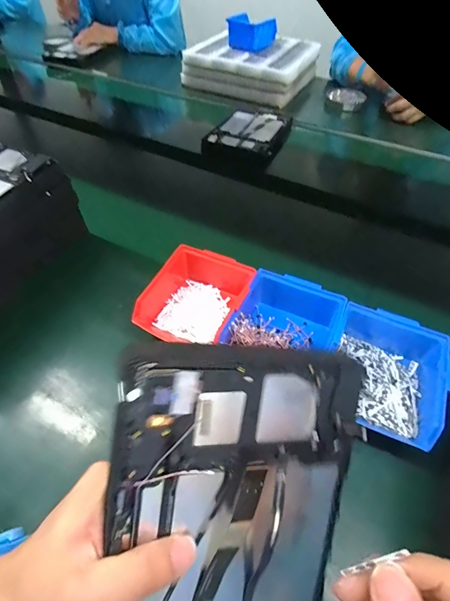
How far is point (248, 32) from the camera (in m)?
0.985
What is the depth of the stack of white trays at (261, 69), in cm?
107.0
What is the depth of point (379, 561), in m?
0.166
